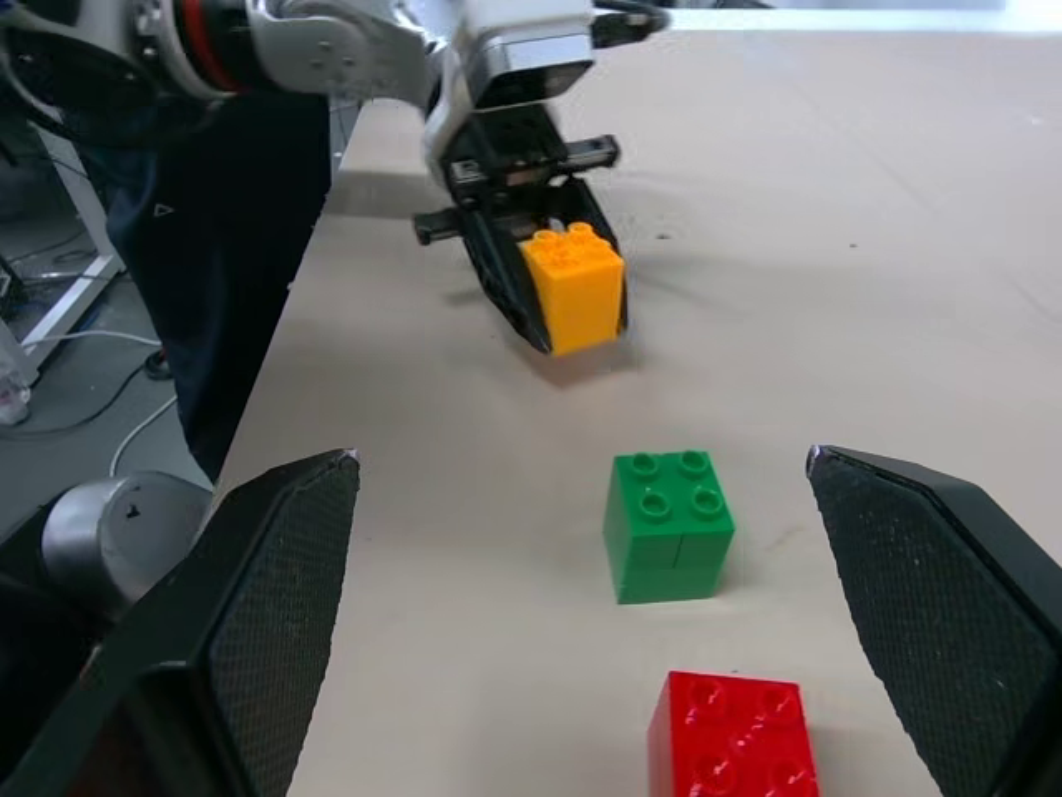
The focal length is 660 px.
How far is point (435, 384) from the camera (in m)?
0.27
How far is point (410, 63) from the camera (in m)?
0.30
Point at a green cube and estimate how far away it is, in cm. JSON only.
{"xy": [669, 523], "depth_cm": 18.2}
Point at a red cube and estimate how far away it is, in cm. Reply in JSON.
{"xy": [727, 738], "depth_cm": 13.8}
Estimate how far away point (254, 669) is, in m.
0.06
